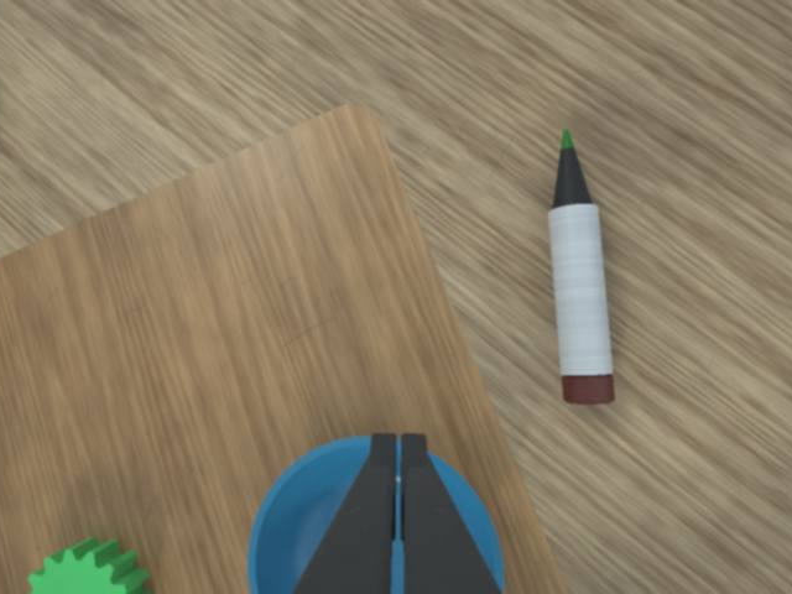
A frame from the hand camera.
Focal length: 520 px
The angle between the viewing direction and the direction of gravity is 9°.
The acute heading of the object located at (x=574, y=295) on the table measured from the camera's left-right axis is 87°.
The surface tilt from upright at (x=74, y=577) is 90°.
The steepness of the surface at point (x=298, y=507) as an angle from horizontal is 53°.
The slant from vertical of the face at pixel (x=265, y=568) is 22°.
